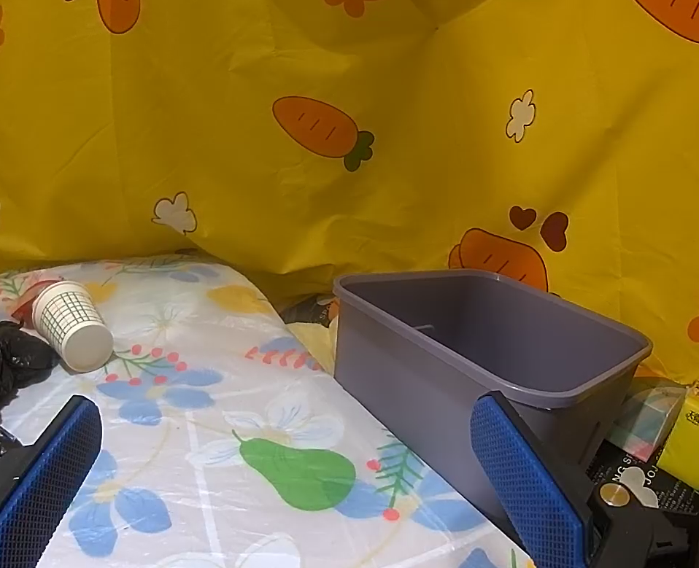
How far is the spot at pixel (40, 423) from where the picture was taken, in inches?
Approximately 11.0 inches.
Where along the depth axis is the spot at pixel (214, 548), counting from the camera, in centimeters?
Approximately 21.3 centimeters.
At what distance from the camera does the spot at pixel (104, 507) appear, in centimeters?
Approximately 22.3 centimeters.
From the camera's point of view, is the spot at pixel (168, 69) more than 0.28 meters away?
Yes.
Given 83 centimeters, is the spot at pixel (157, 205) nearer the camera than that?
Yes.
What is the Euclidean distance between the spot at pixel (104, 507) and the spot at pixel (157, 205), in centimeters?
Approximately 38.5 centimeters.
